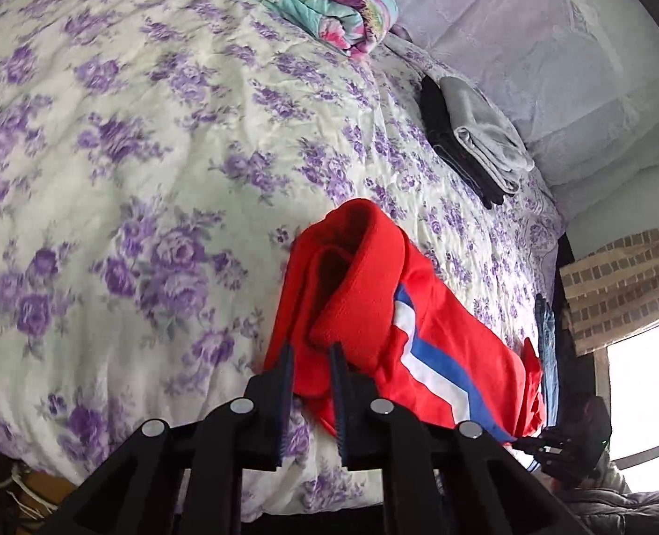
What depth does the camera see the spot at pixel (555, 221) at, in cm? 84 centimeters
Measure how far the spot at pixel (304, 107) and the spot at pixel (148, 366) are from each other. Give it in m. 0.26 meters
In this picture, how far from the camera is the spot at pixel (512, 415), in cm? 31 centimeters
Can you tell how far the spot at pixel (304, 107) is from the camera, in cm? 26 centimeters
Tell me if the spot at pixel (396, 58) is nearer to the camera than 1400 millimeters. yes
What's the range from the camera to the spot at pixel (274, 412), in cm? 7 centimeters
